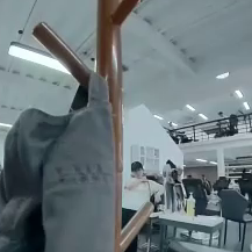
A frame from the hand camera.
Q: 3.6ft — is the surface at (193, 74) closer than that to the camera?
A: no
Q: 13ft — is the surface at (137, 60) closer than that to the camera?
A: yes
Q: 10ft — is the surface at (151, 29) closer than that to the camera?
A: yes
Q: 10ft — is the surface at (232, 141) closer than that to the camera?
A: no
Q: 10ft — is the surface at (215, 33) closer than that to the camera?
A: yes
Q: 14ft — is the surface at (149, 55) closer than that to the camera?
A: yes
